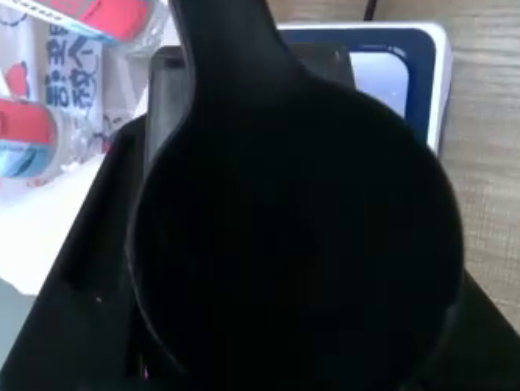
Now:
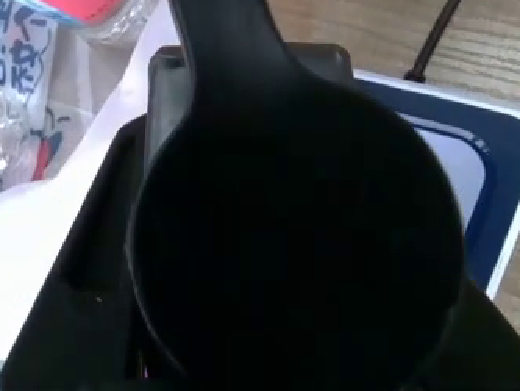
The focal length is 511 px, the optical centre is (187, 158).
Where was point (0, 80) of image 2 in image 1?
[65, 103]
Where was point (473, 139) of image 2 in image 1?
[395, 50]
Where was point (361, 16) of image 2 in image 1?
out of view
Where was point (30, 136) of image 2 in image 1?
[94, 139]
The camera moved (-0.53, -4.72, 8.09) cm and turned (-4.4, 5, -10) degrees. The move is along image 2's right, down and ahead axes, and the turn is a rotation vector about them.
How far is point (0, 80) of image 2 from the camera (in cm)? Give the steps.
Same point in image 1: (65, 103)
Lens distortion: small
Without the rotation = (65, 103) rotated by (4.4, -5, 10) degrees = (30, 36)
Parallax in y = 36 - 80 = -44 px
Pixels from centre = 36 - 158 = -122 px
Depth = (focal length · move down - pixels from centre · move ahead) / parallax = (511 · (-4.72) - (-122) · 8.09) / (-44) = (-2411.92 - (-986.98)) / (-44) = -1424.94 / (-44) = 32.4 cm
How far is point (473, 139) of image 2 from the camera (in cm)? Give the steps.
Same point in image 1: (395, 50)
Lens distortion: small
Without the rotation = (395, 50) rotated by (4.4, -5, 10) degrees = (366, 46)
Parallax in x = 366 - 473 = -107 px
Pixels from centre = 366 - 187 = 179 px
Depth = (focal length · move right - pixels from centre · move ahead) / parallax = (511 · (-0.53) - 179 · 8.09) / (-107) = (-270.83 - 1448.11) / (-107) = -1718.94 / (-107) = 16.1 cm
